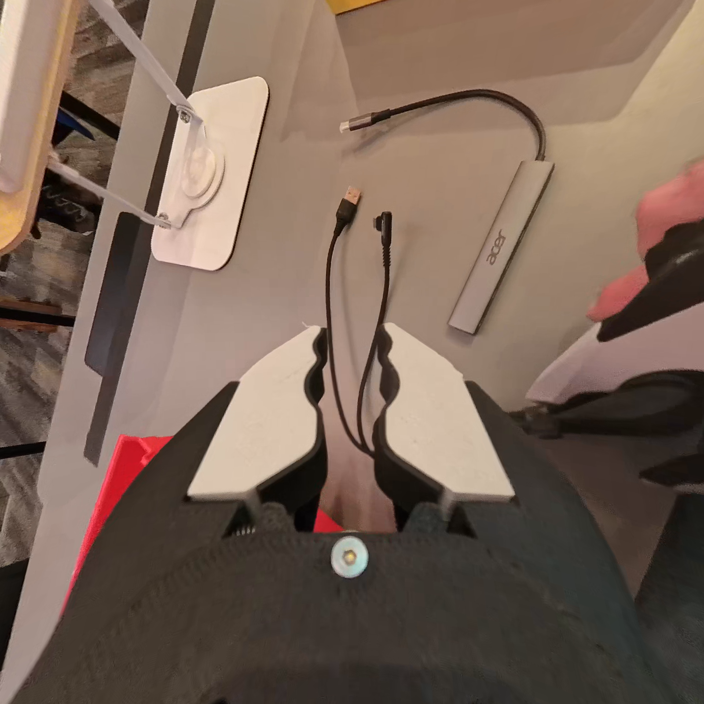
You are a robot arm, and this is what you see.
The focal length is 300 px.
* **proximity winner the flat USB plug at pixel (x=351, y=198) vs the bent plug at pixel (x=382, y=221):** The bent plug.
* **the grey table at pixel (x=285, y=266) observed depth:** 30.4 centimetres.
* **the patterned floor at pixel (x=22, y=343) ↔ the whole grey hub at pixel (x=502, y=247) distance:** 357.4 centimetres.
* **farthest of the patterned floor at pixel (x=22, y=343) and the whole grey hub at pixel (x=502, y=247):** The patterned floor.
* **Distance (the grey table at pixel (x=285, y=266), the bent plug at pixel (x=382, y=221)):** 12.1 centimetres.
